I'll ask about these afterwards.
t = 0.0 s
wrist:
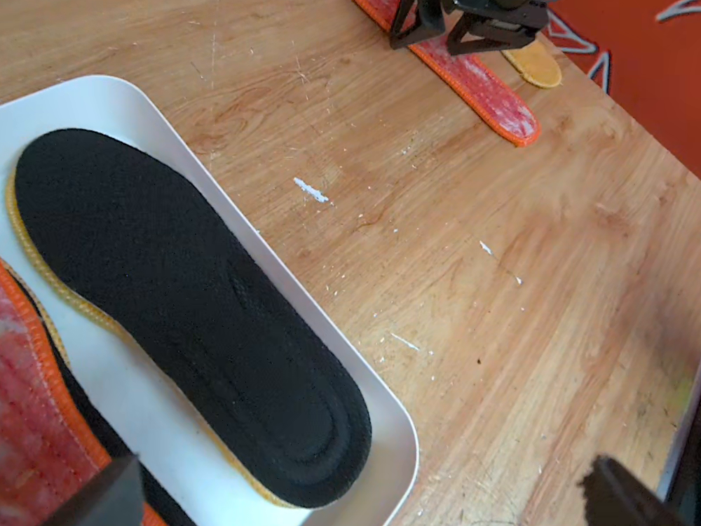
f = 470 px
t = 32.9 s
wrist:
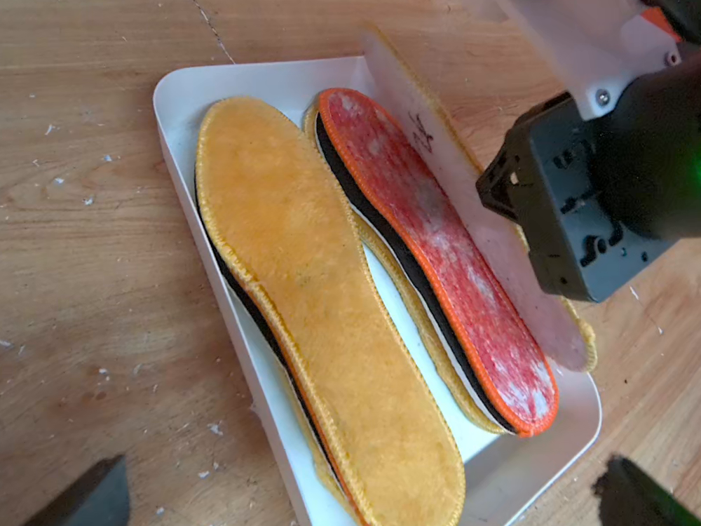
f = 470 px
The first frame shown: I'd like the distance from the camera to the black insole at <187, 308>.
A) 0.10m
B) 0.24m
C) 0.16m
B
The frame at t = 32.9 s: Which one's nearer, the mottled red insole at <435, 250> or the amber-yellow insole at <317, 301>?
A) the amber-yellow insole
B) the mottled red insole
A
